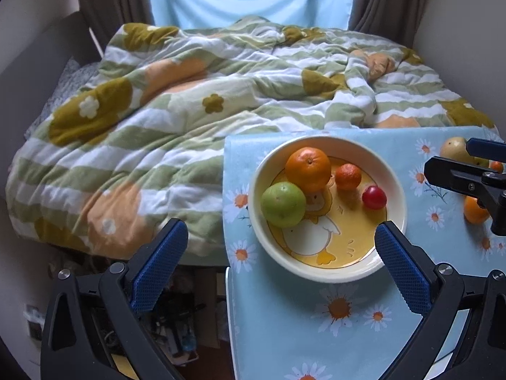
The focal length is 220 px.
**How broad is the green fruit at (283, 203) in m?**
Roughly 0.050m.

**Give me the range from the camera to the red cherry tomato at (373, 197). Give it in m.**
Roughly 0.263m.

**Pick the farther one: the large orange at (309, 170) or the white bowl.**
The white bowl.

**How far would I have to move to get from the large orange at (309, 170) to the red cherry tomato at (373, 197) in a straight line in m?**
Roughly 0.092m.

